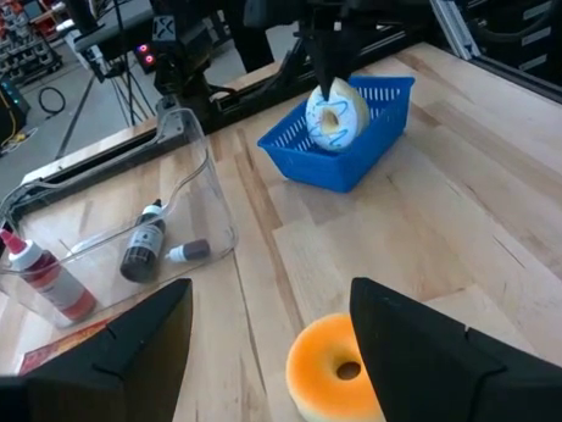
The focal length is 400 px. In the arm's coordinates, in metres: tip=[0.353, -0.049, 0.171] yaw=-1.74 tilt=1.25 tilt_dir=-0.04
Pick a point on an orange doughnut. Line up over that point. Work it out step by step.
Orange doughnut: at (338, 372)
Where the gripper would land: below the image
Offset right in the image: about -0.005 m
Offset up in the image: about 0.066 m
Image right, in the arm's axes = (cos(yaw), sin(yaw)) = (cos(-1.74), sin(-1.74)) = (-0.168, -0.986)
Image up, in the arm's axes = (-sin(yaw), cos(yaw)) = (0.986, -0.168)
Move = offset right * image right + offset up * image up = -0.005 * (-0.168, -0.986) + 0.066 * (0.986, -0.168) = (0.066, -0.006) m
New position = tip + move = (0.353, -0.049) + (0.066, -0.006) = (0.419, -0.055) m
Length of the move = sqrt(0.066^2 + (-0.006)^2) = 0.066 m
Lined up before the move (within 0.02 m)? 0.066 >= 0.02, so no
